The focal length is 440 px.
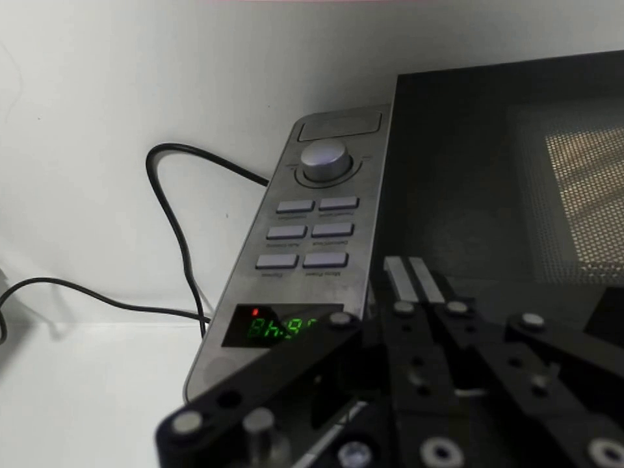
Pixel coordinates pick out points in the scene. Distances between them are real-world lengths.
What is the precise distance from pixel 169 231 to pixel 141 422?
264mm

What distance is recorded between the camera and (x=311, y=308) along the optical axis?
20.6 cm

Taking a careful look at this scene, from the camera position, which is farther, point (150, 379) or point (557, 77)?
point (150, 379)

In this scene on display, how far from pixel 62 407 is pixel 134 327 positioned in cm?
13.7

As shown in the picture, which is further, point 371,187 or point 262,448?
point 371,187

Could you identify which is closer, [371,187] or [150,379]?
[371,187]

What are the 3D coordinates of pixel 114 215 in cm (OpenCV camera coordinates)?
(-22.4, -2.1, 50.6)

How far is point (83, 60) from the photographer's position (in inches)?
14.50

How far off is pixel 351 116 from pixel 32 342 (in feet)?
2.21

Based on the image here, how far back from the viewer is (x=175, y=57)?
35.0 cm

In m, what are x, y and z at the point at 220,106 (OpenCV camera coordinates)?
(-0.076, -0.107, 0.374)

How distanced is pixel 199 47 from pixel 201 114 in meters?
0.06

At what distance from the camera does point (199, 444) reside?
0.08m

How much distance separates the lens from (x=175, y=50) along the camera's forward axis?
346 mm

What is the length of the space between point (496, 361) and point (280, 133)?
0.31 meters

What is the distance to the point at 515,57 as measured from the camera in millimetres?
301

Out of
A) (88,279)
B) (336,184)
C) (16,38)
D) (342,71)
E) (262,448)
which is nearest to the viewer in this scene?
(262,448)

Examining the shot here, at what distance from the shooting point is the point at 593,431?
0.240ft

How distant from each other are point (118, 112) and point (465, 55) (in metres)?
0.29

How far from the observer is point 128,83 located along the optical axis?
0.38 meters

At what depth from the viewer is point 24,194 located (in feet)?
1.67

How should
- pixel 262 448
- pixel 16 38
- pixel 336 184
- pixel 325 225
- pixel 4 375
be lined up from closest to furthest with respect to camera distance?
1. pixel 262 448
2. pixel 325 225
3. pixel 336 184
4. pixel 16 38
5. pixel 4 375

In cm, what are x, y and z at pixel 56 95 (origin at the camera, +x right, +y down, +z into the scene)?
(-22.9, -12.4, 40.1)
